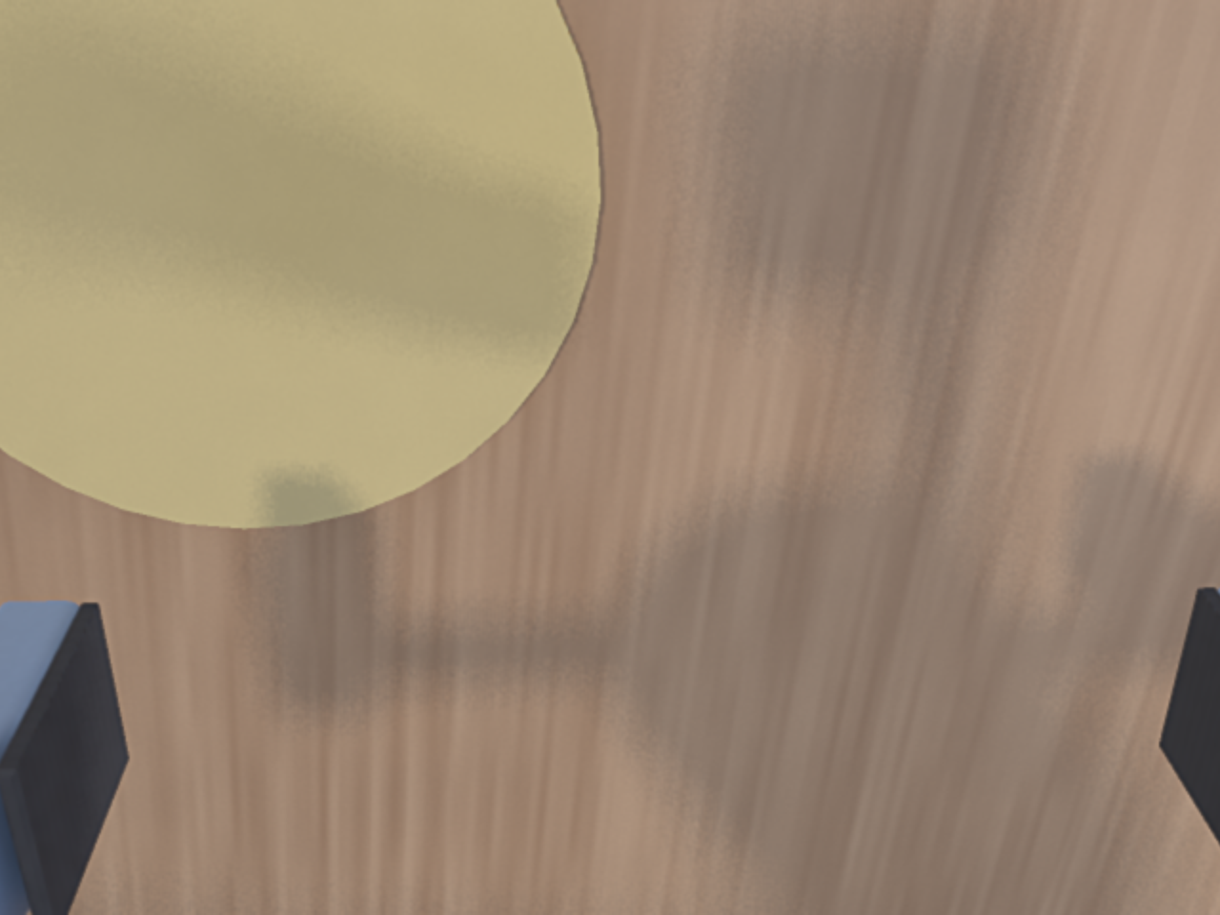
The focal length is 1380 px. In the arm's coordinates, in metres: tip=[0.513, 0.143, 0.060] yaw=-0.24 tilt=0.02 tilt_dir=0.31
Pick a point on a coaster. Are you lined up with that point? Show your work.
Coaster: at (216, 233)
Where the gripper would land: (601, 388)
Gap right in the picture ≈ -0.054 m
Gap up in the picture ≈ 0.027 m
Picture right, in the arm's axes = (cos(yaw), sin(yaw)) = (cos(-0.24), sin(-0.24)) = (0.971, -0.238)
Picture up, in the arm's axes = (-sin(yaw), cos(yaw)) = (0.238, 0.971)
Move = gap right · picture right + gap up · picture up = -0.054 · (0.971, -0.238) + 0.027 · (0.238, 0.971) = (-0.046, 0.039) m
Target = tip + move = (0.513, 0.143) + (-0.046, 0.039) = (0.467, 0.182) m
Length of the move = √((-0.046)² + 0.039²) = 0.060 m
Lined up (within 0.02 m)? 0.060 ≥ 0.02, so no
